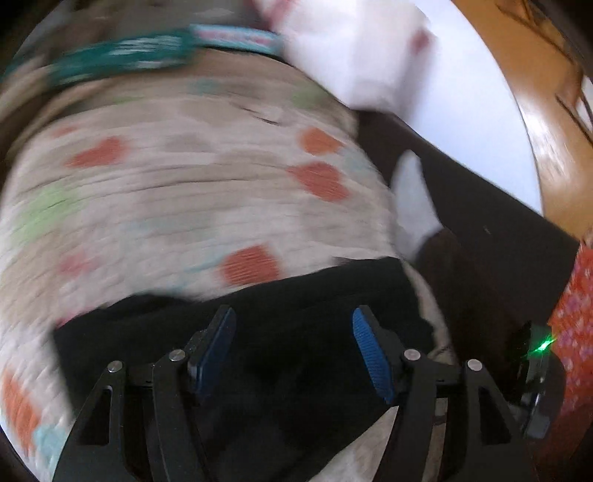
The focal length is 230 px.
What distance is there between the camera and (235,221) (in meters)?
0.246

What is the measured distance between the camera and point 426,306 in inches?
11.15

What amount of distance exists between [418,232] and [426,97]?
39.4cm

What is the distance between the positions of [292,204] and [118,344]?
24.8 cm

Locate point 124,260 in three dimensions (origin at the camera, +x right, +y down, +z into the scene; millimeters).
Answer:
(-162, 10, 172)

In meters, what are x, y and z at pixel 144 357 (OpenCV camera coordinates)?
(-0.114, 0.082, 0.130)

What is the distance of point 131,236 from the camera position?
0.185 m

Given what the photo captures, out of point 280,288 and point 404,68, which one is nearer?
point 280,288

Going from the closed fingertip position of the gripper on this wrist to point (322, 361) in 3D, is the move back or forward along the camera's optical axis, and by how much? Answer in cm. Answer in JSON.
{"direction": "forward", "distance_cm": 5.3}

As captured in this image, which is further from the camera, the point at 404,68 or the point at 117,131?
the point at 404,68

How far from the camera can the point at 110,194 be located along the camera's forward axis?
18.9cm

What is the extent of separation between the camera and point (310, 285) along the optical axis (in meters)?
0.202

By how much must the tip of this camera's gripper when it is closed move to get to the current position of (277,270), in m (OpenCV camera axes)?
(-0.018, -0.012, 0.106)

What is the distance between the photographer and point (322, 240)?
279mm

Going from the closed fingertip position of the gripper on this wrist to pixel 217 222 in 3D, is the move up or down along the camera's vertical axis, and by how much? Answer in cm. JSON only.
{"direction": "up", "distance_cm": 6.4}

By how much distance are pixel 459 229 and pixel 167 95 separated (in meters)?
0.592

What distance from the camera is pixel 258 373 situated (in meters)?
0.162

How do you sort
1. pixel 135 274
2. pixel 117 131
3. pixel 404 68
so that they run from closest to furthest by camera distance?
pixel 135 274
pixel 117 131
pixel 404 68

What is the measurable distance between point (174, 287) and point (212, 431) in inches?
5.09

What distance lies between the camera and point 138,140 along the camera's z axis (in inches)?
9.33

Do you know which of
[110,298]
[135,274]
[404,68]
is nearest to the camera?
[110,298]

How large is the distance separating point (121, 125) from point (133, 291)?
272 mm

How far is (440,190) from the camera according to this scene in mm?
347

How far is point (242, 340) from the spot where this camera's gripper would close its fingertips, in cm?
6.7

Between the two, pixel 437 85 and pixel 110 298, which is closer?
pixel 110 298

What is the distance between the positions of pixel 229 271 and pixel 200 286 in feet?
0.107

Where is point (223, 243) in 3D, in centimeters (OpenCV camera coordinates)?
(-7.4, -0.6, 22.8)
